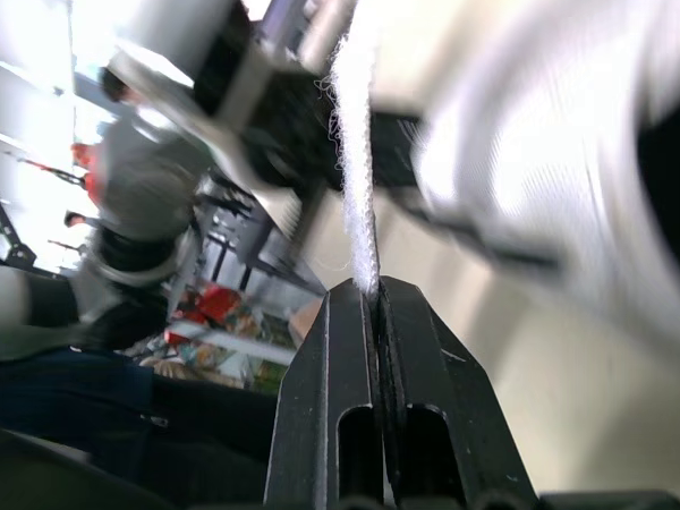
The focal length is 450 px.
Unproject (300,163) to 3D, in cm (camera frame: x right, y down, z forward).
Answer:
(-1.7, -3.8, 18.7)

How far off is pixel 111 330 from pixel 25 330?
0.055 m

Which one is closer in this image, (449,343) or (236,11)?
(449,343)

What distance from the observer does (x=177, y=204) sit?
0.283m

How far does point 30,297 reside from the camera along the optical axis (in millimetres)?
306

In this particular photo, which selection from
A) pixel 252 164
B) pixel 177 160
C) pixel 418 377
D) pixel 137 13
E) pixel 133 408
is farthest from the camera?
pixel 133 408

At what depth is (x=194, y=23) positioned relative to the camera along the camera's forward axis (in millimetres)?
139

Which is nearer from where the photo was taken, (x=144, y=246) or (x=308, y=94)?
(x=308, y=94)

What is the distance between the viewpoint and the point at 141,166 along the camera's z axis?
258 millimetres

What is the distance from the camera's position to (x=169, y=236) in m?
0.305

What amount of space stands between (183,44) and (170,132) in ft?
0.376

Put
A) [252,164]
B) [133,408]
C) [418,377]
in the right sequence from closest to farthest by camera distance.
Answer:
[418,377]
[252,164]
[133,408]

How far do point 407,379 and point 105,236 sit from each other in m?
0.289

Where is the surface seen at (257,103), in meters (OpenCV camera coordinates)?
(-0.032, -0.058, 0.172)

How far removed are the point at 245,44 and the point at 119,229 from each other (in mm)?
178

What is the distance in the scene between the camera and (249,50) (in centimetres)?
16.1

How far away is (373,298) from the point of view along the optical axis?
3.28 inches

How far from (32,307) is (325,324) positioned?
31.5 centimetres

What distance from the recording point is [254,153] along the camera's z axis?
18.6cm

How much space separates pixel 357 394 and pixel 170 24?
129 mm

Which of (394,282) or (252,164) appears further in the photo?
(252,164)

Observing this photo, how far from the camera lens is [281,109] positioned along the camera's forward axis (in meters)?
0.175

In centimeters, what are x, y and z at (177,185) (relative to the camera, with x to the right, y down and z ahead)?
(-10.0, -4.2, 27.3)
